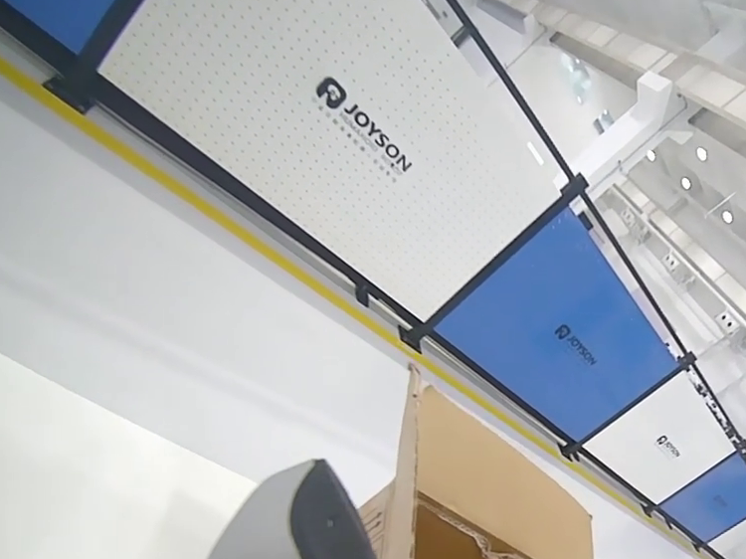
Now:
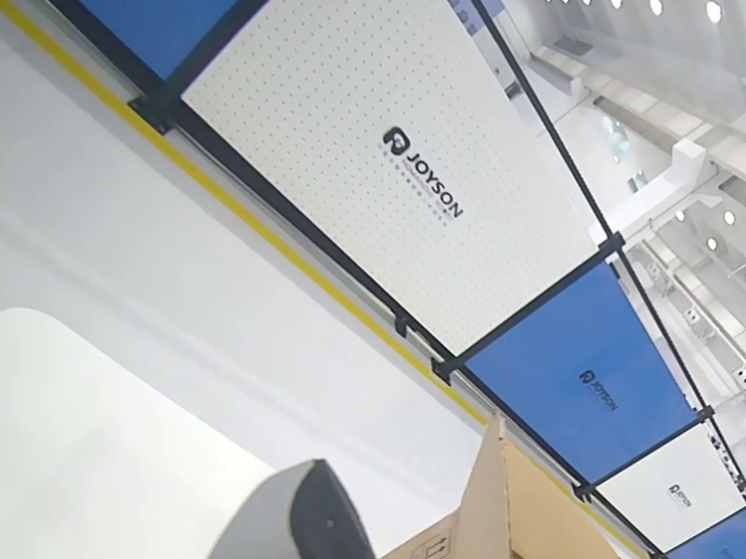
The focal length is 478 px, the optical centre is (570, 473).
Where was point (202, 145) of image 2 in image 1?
[126, 120]
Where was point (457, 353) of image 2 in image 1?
[424, 319]
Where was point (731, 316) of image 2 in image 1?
[710, 259]
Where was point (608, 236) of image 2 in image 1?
[569, 179]
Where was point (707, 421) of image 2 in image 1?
[690, 368]
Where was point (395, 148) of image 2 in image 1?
[330, 101]
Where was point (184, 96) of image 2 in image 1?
[100, 69]
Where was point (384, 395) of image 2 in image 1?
[351, 369]
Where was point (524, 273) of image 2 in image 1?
[485, 227]
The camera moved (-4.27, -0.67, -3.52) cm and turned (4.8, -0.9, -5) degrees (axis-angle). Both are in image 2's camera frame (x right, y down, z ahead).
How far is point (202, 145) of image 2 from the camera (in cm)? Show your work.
In image 1: (126, 120)
Lens distortion: too large to triangulate
Estimated depth: about 165.4 cm
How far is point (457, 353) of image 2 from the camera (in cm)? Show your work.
In image 1: (424, 319)
Lens distortion: small
With the camera's turn undone = (424, 319) rotated by (-4.8, 0.9, 5) degrees = (447, 351)
Shift in x = 447 - 457 = -10 px
Pixels from centre = 447 - 570 = -123 px
Depth = (focal length * move right - pixels from centre * move ahead) / shift = (478 * (-4.27) - (-123) * (-3.52)) / (-10) = (-2041.06 - 432.96) / (-10) = -2474.02 / (-10) = 247.4 cm
